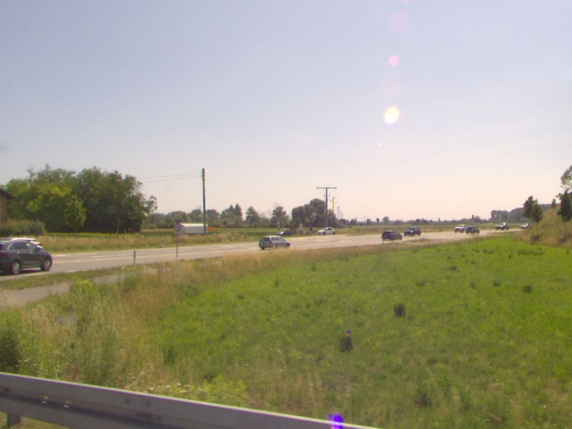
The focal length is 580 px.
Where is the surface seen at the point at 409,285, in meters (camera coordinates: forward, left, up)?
(29.42, -6.46, -3.56)

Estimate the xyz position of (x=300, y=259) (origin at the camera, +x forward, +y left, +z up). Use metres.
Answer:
(44.51, -1.19, -3.32)

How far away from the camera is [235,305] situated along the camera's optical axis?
23.6m

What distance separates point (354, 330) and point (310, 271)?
2113cm

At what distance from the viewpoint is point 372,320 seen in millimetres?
20098

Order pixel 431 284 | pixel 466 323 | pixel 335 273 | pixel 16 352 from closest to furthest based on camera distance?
pixel 16 352, pixel 466 323, pixel 431 284, pixel 335 273

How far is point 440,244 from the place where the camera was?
7452 cm

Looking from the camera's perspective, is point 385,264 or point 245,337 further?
point 385,264

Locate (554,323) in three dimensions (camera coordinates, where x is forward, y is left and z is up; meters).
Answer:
(18.03, -8.82, -3.43)

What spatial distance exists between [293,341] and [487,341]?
5.56m

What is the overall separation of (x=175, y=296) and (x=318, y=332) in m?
8.28

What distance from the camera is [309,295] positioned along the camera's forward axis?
86.6 ft

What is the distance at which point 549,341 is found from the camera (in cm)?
1554

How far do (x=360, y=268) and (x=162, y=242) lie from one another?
111 feet

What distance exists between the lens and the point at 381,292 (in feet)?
90.7

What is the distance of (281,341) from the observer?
16742 mm

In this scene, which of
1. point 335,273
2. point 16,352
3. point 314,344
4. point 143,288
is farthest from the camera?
point 335,273

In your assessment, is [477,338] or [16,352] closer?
[16,352]

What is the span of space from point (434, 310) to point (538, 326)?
14.2 ft

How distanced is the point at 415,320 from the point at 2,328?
14.0 m

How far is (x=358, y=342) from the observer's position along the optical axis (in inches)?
652

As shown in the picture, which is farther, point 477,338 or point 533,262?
point 533,262

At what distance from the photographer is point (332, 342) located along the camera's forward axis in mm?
16511
